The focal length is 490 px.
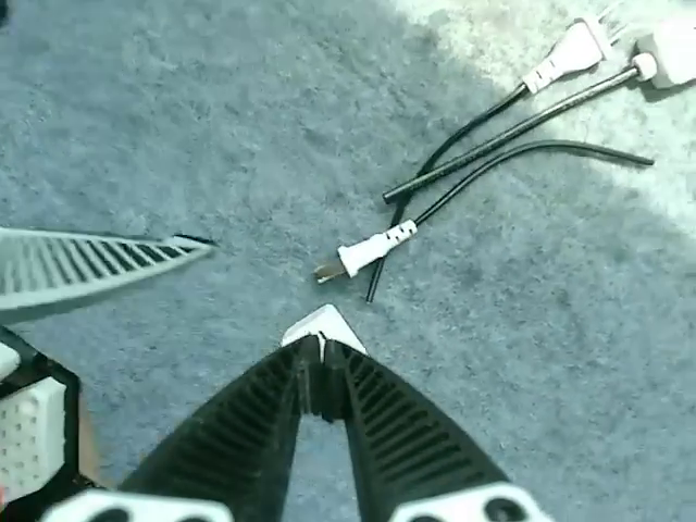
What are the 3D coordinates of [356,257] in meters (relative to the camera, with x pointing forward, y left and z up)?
(0.241, 0.002, 0.002)

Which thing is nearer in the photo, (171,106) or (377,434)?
(377,434)

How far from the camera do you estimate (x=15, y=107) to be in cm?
23.3

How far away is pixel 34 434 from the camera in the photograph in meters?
0.242

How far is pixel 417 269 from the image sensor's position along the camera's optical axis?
24.7 centimetres

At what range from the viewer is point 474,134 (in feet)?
0.776

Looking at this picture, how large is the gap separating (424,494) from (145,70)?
228mm

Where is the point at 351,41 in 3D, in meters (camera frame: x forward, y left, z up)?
(0.230, 0.004, 0.103)

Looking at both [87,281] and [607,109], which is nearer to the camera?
[87,281]

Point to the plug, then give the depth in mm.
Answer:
[364, 256], 241 mm

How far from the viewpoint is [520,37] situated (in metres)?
0.230

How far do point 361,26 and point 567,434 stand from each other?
233 millimetres

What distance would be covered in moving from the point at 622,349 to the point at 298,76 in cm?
21.3

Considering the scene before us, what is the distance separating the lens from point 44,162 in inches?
9.35

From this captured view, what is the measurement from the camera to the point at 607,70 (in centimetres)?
23.1

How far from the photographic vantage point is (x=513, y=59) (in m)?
0.231

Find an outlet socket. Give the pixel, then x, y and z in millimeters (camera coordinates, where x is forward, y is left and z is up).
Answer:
(323, 322), at (239, 18, -30)

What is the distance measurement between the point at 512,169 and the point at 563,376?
0.112 m

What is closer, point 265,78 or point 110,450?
point 265,78
